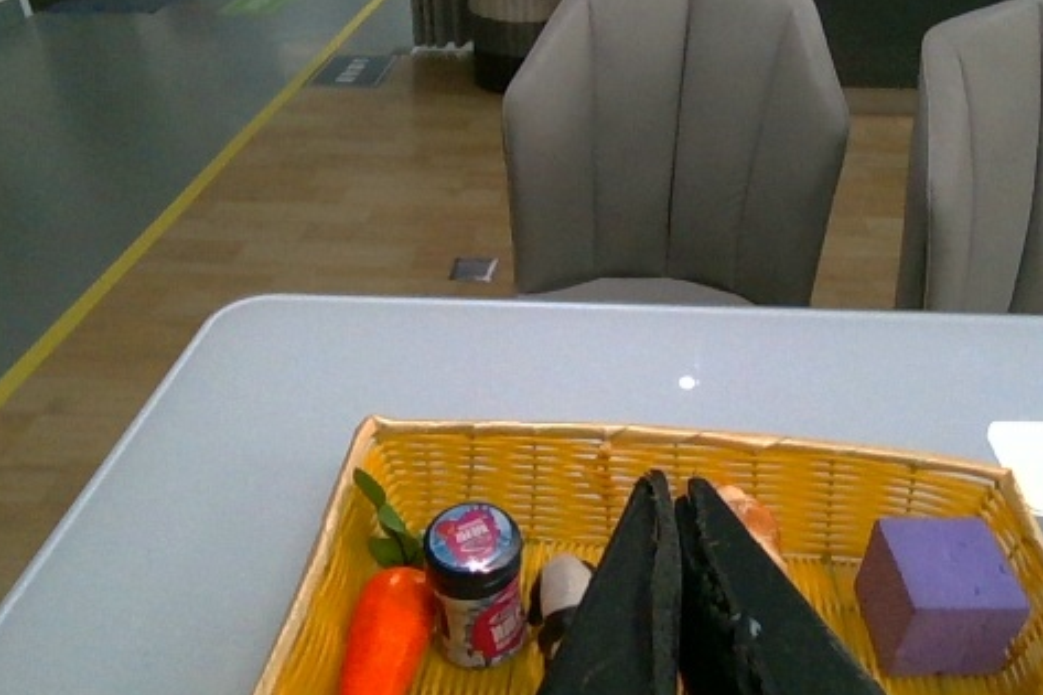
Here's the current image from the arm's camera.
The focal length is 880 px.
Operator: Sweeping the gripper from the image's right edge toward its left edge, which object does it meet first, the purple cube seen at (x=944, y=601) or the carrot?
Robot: the purple cube
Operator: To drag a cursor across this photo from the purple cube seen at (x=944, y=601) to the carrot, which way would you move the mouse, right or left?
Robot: left
